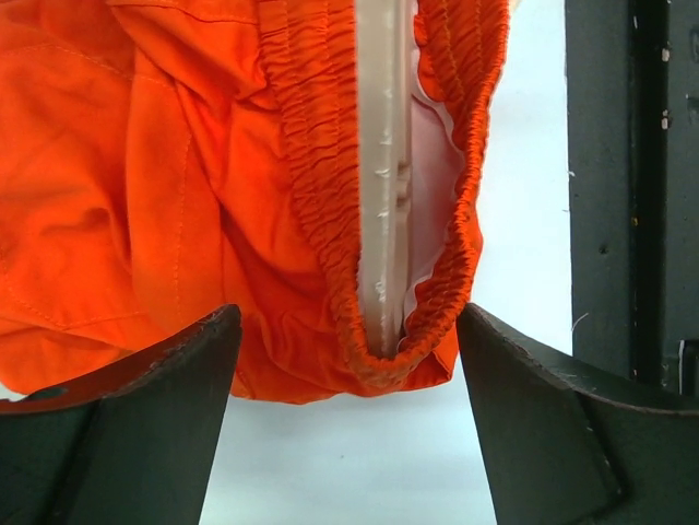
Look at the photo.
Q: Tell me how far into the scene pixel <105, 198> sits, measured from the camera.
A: ~0.186 meters
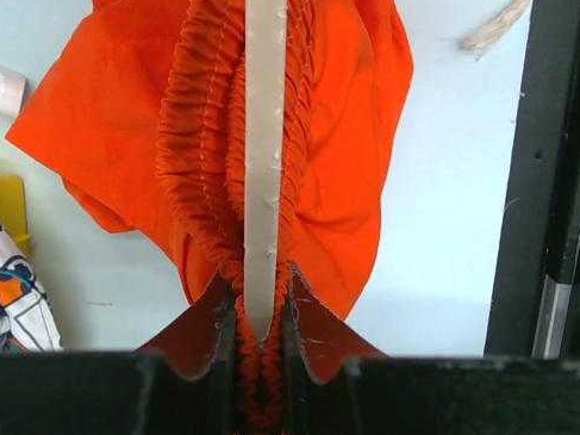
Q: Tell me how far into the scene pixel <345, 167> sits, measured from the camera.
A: ~0.186 meters
